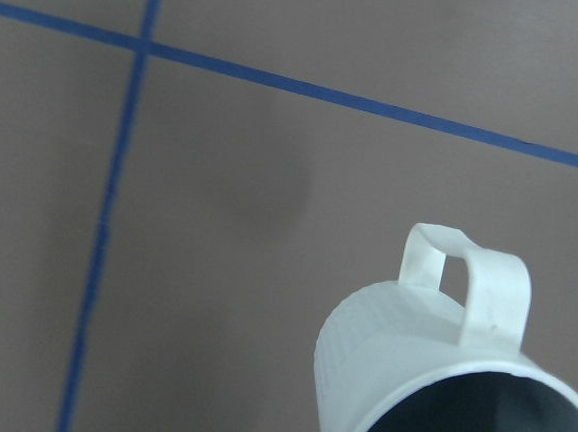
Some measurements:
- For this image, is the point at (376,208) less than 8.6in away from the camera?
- No
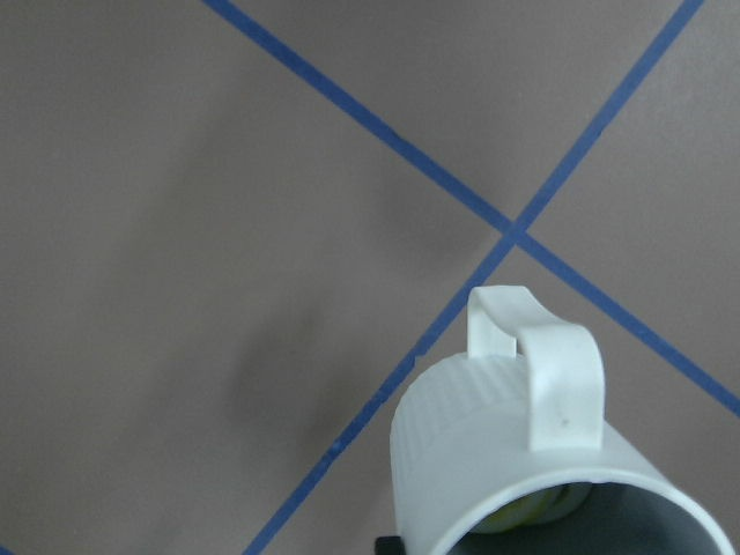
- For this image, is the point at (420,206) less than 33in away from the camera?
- Yes
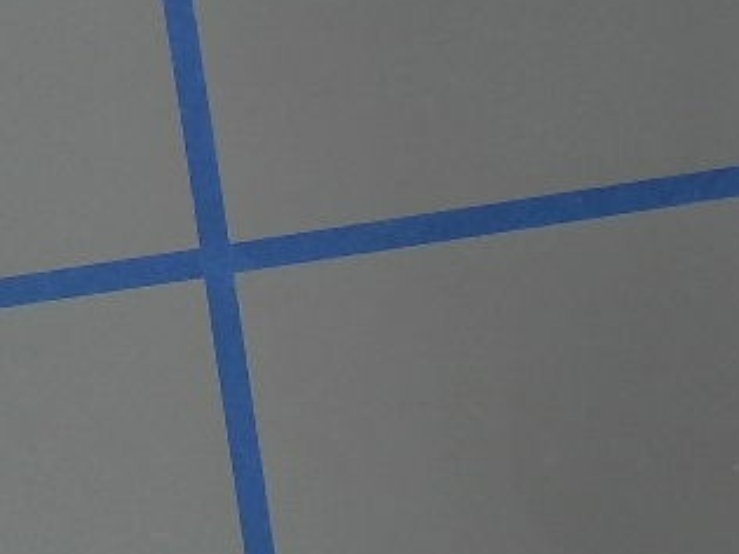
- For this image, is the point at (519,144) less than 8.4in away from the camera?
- No
